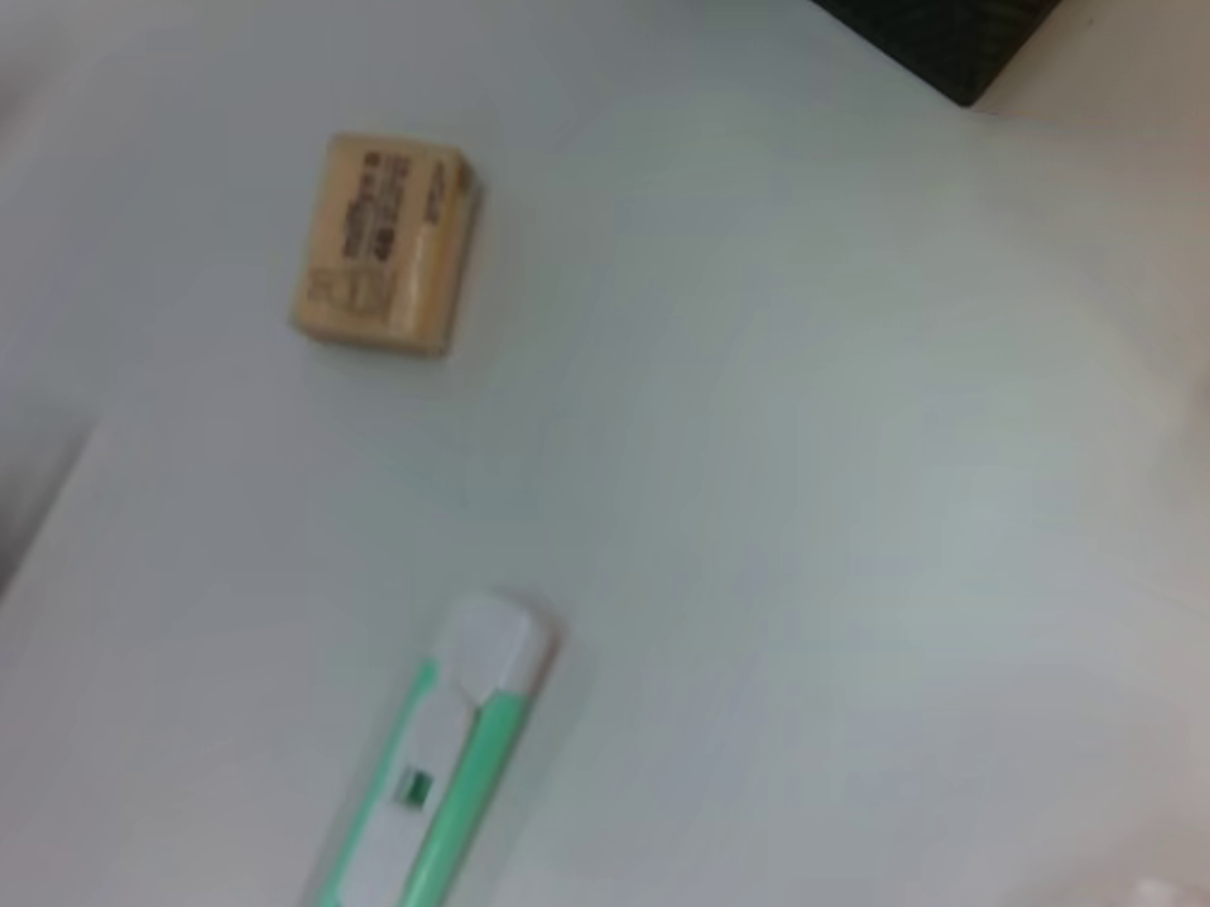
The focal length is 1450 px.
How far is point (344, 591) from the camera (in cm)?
22.5
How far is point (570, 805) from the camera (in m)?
0.21
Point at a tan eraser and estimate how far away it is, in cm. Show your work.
Location: (397, 197)
Edges: (367, 345), (406, 139)
Span in pixels = √((406 − 367)² + (345 − 139)²) = 210 px
Physical span ≈ 3.3 cm
Distance = focal length × physical span ÷ span in pixels = 1450 × 3.3 ÷ 210 = 22.8 cm
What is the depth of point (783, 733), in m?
0.21
